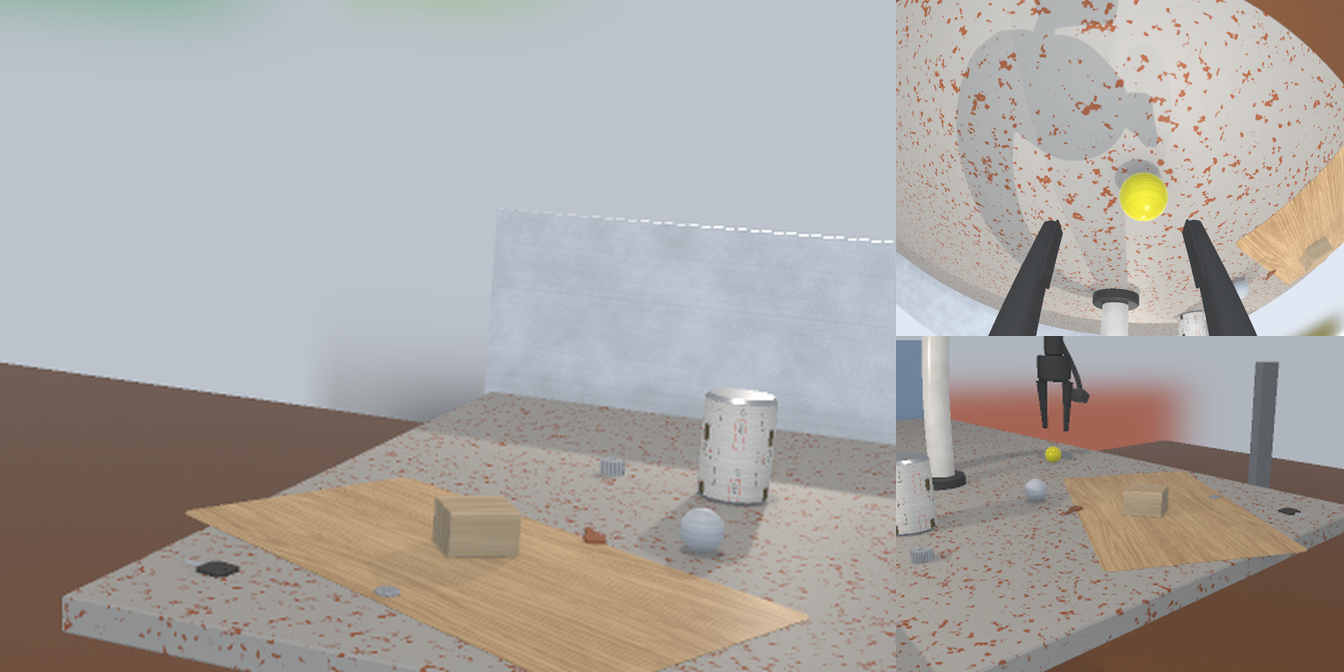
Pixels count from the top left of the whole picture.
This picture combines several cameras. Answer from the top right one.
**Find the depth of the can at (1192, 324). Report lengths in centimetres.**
37.4

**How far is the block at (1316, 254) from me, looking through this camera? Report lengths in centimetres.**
23.8

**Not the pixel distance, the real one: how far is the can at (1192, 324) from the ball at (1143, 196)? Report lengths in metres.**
0.477

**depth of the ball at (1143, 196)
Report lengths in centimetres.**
14.0

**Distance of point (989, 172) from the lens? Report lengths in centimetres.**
17.7

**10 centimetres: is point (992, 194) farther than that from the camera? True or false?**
true

